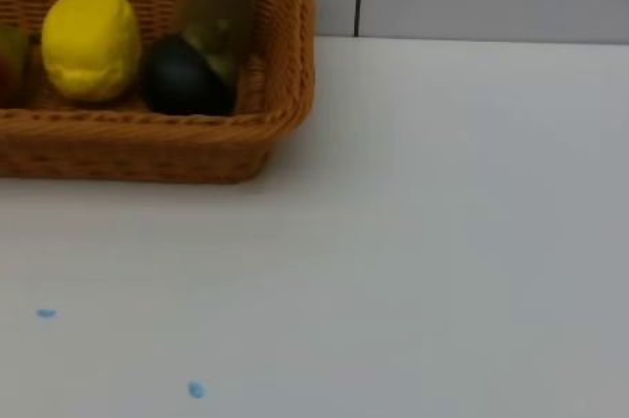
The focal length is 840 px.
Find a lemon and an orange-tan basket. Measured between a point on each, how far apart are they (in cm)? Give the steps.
Lemon: pixel (91, 46), depth: about 53.8 cm
Orange-tan basket: pixel (45, 140), depth: about 48.9 cm
Gap across the image: about 6.9 cm
Depth gap = 53.8 - 48.9 = 4.9 cm
Total distance = sqrt(gap across the image^2 + depth gap^2) = sqrt(6.9^2 + 4.9^2) = 8.5 cm
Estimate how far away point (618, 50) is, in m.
0.666
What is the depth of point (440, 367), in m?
0.455
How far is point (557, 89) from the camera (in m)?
0.629
